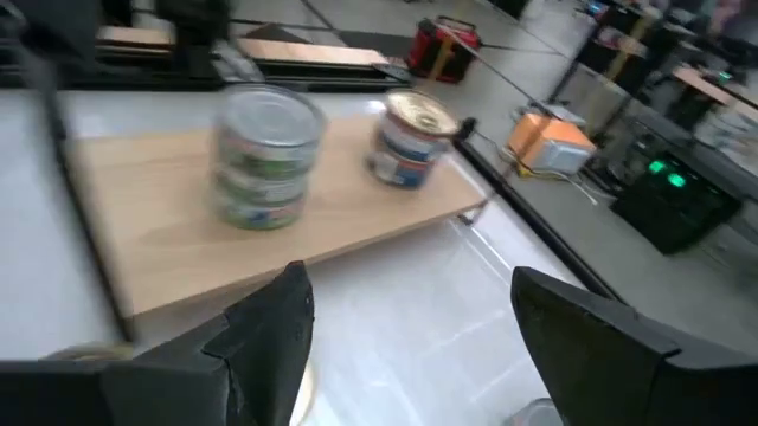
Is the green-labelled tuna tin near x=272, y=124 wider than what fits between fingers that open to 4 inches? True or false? false
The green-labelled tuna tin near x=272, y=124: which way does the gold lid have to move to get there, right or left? left
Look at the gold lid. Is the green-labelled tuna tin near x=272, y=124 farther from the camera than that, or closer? closer
